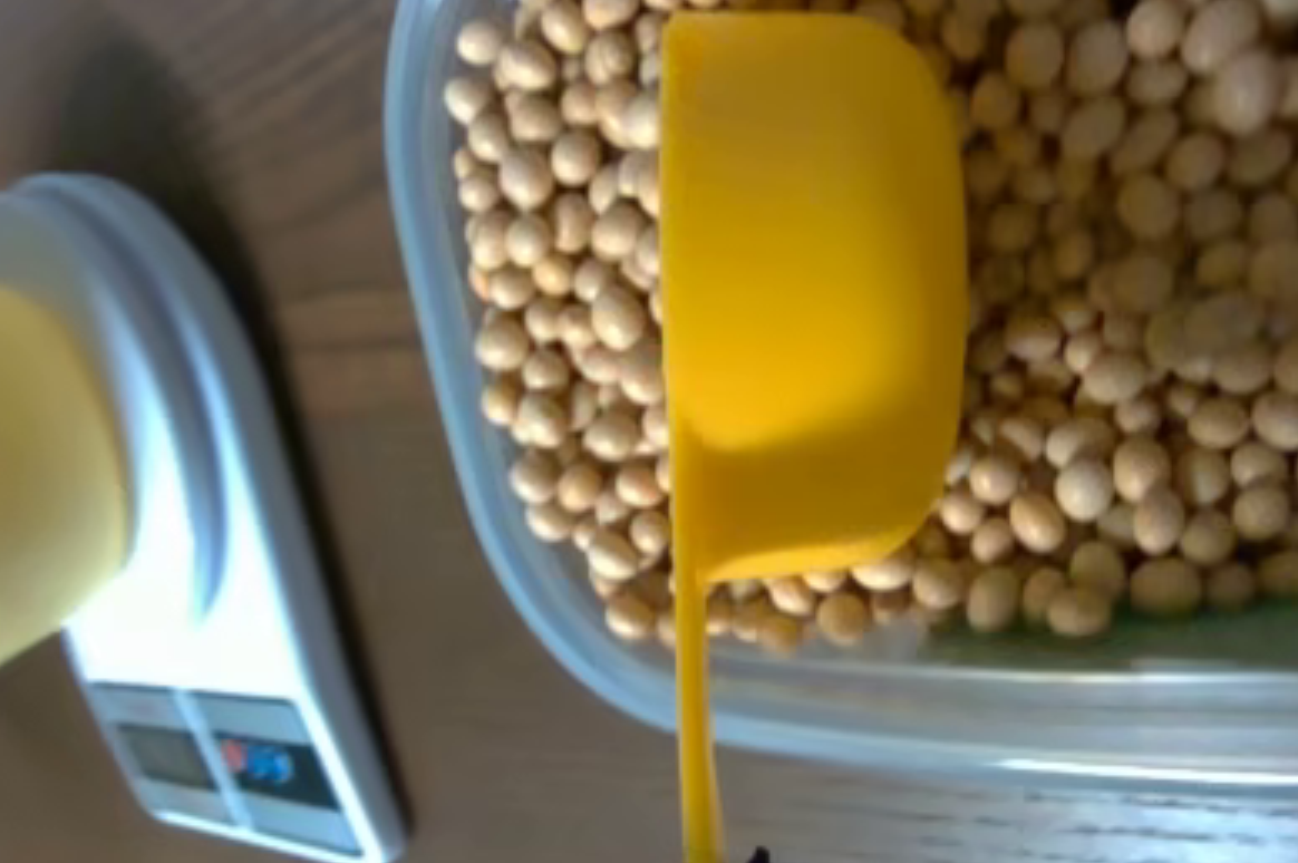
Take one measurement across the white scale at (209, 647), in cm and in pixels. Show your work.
Physical span ≈ 21.6 cm
Edge pixels: (53, 174), (276, 847)
Span in the image = √((276 − 53)² + (847 − 174)²) = 709 px
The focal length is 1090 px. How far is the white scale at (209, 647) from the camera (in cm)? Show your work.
Depth = focal length × physical span / span in the image = 1090 × 21.6 / 709 = 33.2 cm
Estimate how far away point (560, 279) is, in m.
0.14
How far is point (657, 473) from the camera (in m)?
0.15
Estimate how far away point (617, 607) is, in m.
0.15
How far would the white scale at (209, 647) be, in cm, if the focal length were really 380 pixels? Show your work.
Depth = focal length × physical span / span in the image = 380 × 21.6 / 709 = 11.6 cm
